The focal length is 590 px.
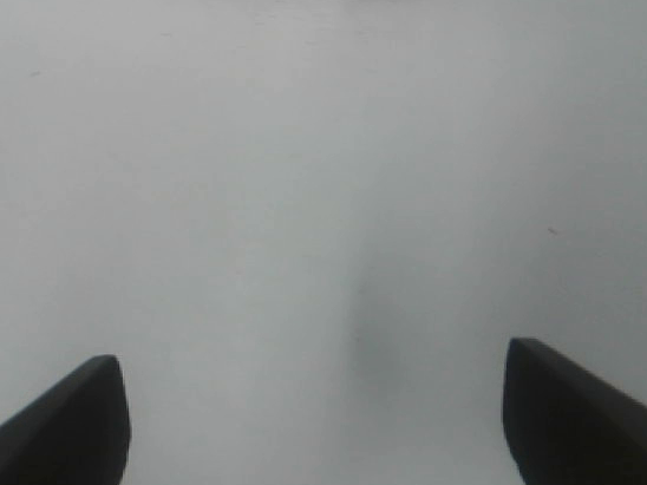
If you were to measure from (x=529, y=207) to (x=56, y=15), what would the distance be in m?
0.252

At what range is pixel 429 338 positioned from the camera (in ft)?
0.838

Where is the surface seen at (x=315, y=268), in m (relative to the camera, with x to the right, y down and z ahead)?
(-0.003, 0.012, 0.264)

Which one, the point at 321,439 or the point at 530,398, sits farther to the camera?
the point at 321,439

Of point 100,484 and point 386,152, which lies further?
point 386,152

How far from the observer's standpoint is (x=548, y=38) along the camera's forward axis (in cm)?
27.1

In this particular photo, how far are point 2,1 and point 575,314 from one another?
319mm

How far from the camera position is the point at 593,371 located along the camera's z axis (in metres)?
0.251

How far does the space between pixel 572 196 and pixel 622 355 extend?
0.069m

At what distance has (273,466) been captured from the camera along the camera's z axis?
0.827 feet

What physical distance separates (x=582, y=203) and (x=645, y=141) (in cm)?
3.8

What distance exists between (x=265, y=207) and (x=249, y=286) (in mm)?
38

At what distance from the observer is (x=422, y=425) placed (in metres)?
0.251

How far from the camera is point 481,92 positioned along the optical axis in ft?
0.898

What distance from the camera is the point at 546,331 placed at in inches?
9.97

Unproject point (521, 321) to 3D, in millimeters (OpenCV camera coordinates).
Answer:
(83, 33, 254)

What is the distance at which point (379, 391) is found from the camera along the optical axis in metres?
0.254

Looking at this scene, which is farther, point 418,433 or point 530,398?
point 418,433

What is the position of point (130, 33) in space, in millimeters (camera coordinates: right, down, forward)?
(-98, -106, 298)

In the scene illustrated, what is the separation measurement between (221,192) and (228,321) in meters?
0.061

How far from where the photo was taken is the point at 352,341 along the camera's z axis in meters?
0.257
